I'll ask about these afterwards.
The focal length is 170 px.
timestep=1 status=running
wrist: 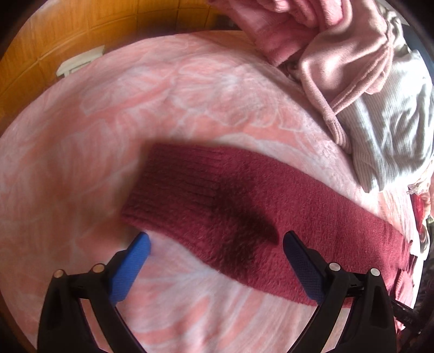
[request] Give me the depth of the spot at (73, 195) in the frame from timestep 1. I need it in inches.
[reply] 4.1 in
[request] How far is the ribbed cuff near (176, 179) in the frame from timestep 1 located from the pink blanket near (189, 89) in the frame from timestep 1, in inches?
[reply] 4.9 in
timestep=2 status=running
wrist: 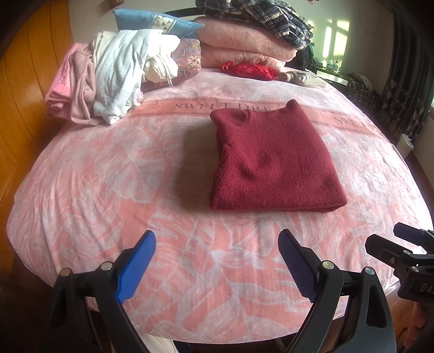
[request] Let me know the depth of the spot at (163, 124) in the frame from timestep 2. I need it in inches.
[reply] 17.6 in
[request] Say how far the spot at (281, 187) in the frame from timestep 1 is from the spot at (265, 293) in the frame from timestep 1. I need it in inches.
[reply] 3.7 in
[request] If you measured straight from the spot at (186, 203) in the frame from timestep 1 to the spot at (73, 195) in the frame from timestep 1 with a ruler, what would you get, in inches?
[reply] 4.0 in
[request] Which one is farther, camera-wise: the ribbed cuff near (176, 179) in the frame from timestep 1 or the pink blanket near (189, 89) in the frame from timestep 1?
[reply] the pink blanket
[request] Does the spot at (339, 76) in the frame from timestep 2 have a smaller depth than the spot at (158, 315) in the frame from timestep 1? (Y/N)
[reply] N
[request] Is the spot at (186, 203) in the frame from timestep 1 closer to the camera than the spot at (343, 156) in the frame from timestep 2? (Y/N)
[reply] Y
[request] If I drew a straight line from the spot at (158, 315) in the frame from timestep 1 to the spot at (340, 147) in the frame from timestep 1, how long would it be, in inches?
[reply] 12.8 in
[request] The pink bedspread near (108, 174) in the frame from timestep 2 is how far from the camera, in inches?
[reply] 13.3 in
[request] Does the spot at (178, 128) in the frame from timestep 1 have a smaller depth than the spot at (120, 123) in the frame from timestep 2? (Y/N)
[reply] Y
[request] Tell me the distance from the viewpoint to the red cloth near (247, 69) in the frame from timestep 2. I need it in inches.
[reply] 27.7 in
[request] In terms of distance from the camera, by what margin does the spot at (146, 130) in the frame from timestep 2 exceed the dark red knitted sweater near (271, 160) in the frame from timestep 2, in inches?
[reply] 6.3 in
